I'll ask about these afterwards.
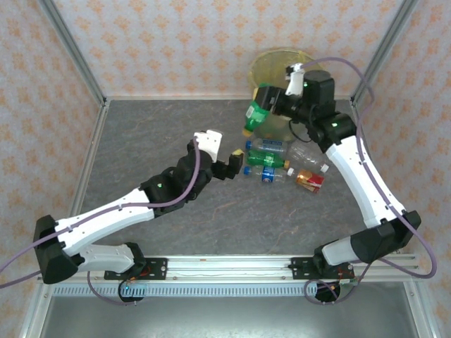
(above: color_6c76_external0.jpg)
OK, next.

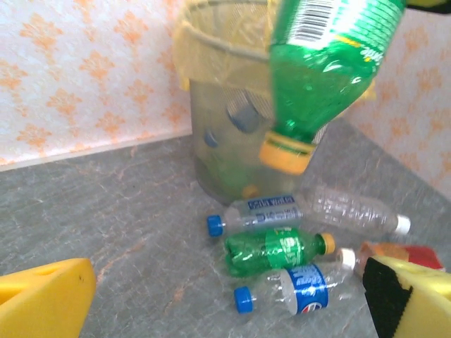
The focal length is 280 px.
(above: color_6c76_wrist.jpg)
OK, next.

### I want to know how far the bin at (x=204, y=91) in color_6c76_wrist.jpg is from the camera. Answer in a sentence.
The range from the camera to the bin at (x=204, y=91) in color_6c76_wrist.jpg is 37.5 cm.

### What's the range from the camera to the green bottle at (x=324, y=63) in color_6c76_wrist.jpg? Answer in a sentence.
The green bottle at (x=324, y=63) in color_6c76_wrist.jpg appears at a camera distance of 13.2 cm.

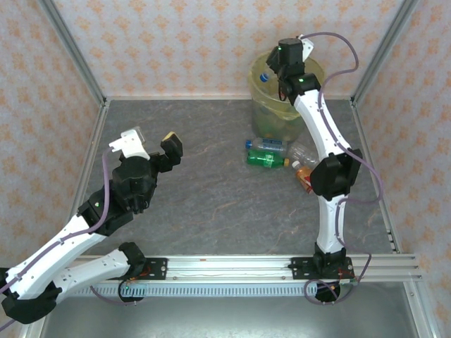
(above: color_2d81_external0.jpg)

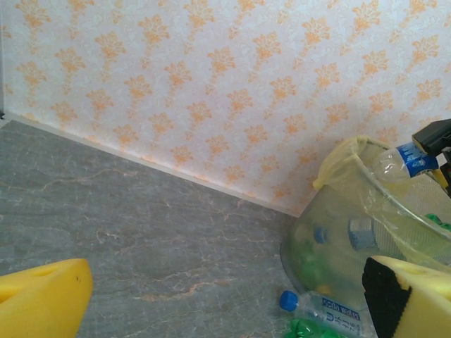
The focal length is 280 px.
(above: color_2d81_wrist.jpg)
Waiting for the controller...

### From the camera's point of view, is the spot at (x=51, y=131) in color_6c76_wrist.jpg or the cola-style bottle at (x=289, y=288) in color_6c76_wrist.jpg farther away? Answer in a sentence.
Looking at the cola-style bottle at (x=289, y=288) in color_6c76_wrist.jpg and the spot at (x=51, y=131) in color_6c76_wrist.jpg, the one further back is the spot at (x=51, y=131) in color_6c76_wrist.jpg.

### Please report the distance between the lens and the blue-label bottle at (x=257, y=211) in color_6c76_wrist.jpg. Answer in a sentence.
The blue-label bottle at (x=257, y=211) in color_6c76_wrist.jpg is at a depth of 42.0 cm.

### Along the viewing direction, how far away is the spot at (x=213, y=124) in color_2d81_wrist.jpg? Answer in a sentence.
The spot at (x=213, y=124) in color_2d81_wrist.jpg sits 64.7 cm from the camera.

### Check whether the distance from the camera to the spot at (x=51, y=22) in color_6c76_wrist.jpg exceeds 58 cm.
no

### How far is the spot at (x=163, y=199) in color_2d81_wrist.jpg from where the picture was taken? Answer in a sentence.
The spot at (x=163, y=199) in color_2d81_wrist.jpg appears at a camera distance of 60.3 cm.

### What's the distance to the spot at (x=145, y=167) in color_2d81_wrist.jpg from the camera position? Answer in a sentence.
The z-distance from the camera to the spot at (x=145, y=167) in color_2d81_wrist.jpg is 65.7 cm.

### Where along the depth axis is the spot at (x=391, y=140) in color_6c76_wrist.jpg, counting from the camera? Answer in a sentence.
Measured from the camera, the spot at (x=391, y=140) in color_6c76_wrist.jpg is 70.8 cm away.

